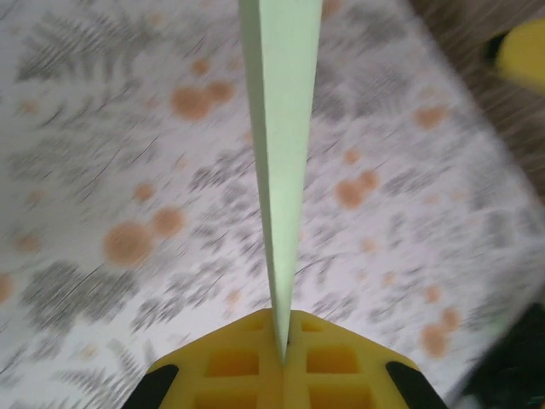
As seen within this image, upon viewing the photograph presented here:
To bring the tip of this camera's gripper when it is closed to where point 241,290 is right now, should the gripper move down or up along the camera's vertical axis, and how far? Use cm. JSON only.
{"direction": "down", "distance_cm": 5.1}

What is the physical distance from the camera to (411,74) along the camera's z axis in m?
0.557

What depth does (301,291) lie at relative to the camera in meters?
0.356

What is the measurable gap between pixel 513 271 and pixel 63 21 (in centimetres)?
67.1

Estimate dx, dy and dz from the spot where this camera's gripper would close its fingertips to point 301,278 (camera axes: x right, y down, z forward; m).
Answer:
(0.027, 0.045, 0.268)

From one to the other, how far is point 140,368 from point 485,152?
0.595 meters

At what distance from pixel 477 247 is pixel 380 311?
0.205 metres

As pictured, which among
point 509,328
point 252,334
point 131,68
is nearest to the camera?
point 252,334

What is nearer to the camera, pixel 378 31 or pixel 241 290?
pixel 241 290

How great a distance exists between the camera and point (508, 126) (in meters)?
0.615

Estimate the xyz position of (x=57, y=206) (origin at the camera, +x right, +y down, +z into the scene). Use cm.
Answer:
(-19.7, 0.1, 29.7)

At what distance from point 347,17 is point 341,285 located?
1.435 ft

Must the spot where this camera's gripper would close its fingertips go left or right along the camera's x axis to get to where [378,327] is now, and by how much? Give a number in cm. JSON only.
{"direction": "right", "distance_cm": 11.6}

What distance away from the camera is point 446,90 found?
0.578 meters

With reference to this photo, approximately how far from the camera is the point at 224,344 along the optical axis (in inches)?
2.78

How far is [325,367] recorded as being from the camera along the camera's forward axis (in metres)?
0.072

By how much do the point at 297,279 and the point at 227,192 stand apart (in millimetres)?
120

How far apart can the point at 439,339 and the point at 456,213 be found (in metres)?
0.185

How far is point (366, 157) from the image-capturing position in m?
0.455

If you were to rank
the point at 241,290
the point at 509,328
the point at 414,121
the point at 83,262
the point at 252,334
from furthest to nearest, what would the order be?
the point at 414,121 → the point at 509,328 → the point at 241,290 → the point at 83,262 → the point at 252,334

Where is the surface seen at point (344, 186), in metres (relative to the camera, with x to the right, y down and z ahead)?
(0.088, -0.024, 0.424)

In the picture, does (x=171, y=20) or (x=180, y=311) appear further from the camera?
(x=171, y=20)

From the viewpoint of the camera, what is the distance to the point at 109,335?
27.9 centimetres

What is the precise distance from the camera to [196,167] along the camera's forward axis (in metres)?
0.359

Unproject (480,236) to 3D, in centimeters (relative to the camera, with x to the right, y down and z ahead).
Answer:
(30.4, 4.7, 48.8)

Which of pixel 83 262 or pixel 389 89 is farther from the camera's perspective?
pixel 389 89

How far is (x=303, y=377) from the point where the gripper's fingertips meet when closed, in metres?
0.033
